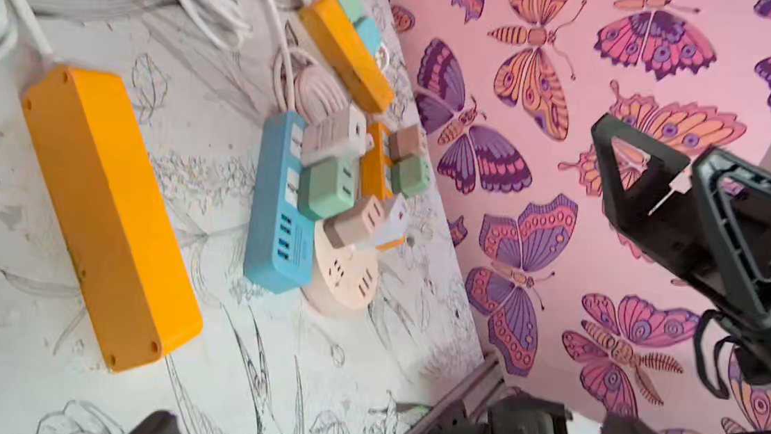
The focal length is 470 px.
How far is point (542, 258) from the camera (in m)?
0.783
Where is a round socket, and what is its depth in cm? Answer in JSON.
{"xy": [348, 275], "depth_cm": 44.5}
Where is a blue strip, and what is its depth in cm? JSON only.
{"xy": [275, 229], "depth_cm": 37.6}
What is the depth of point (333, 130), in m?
0.429
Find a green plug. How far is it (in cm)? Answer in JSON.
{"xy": [330, 188], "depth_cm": 39.9}
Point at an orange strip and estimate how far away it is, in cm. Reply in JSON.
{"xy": [108, 212], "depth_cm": 25.1}
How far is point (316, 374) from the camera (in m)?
0.407
